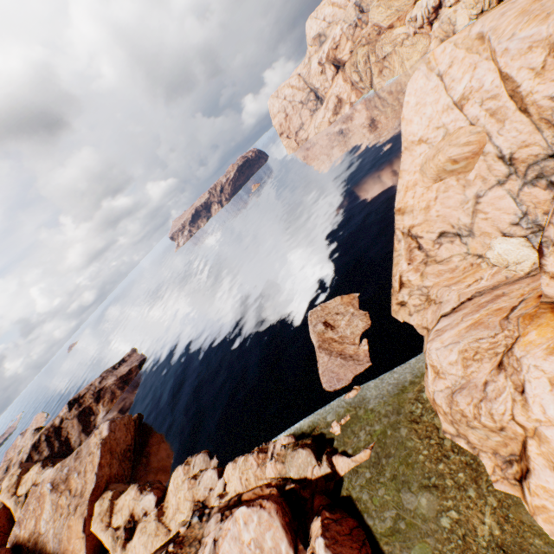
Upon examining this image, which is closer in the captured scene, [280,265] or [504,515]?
[504,515]

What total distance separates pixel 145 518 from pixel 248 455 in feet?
67.7

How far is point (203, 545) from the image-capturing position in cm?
2064

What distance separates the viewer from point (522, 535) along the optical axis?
13.6 meters

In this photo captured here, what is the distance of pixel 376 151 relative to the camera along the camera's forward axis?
232 feet

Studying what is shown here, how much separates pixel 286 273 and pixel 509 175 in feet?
140

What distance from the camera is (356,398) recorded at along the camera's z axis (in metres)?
28.7

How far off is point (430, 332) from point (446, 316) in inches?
78.0

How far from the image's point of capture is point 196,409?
48719 mm

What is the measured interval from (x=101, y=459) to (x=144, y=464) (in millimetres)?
6994

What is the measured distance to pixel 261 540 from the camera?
19.1 m

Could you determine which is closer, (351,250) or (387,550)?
(387,550)

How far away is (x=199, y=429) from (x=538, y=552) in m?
41.7

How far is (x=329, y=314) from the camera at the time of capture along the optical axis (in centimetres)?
3956

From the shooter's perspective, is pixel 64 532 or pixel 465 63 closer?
pixel 465 63

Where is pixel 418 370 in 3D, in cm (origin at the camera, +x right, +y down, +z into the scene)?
(1333, 877, 2609)

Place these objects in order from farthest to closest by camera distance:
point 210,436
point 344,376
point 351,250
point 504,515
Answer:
point 351,250 → point 210,436 → point 344,376 → point 504,515

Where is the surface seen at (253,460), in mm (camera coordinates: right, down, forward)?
(-2353, 18179, 27375)

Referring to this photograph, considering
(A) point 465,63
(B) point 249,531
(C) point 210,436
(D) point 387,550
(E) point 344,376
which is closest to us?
(D) point 387,550

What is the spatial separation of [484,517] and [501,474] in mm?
2411

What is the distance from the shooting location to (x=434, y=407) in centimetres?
2084

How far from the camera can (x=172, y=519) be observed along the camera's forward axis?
31453 mm

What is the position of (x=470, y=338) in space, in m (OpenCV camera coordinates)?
(12.95, 4.09, 18.55)
